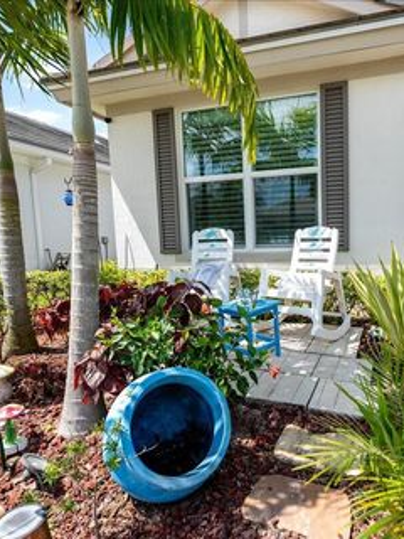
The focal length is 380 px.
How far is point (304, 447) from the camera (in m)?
2.12
